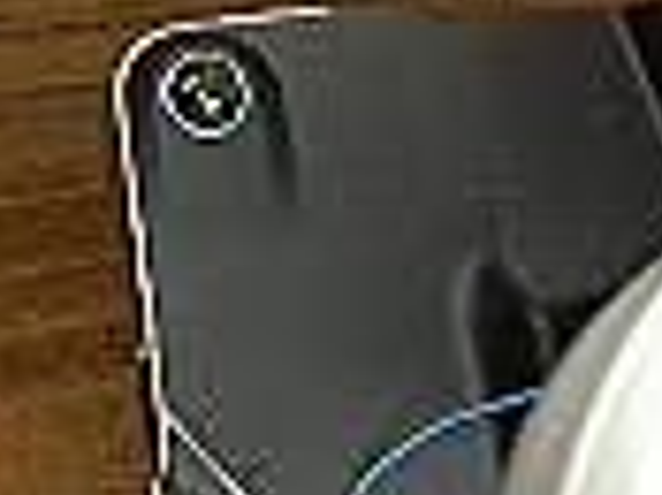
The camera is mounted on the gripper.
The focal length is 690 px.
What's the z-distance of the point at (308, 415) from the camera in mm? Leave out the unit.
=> 410
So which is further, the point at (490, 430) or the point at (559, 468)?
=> point at (490, 430)
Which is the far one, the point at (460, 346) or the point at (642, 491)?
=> point at (460, 346)
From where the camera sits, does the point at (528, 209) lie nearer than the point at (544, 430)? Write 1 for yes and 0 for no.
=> 0
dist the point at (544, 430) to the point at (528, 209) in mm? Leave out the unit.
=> 385
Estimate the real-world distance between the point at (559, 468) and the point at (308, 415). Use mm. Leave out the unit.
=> 286
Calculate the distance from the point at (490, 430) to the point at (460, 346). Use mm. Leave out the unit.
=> 54
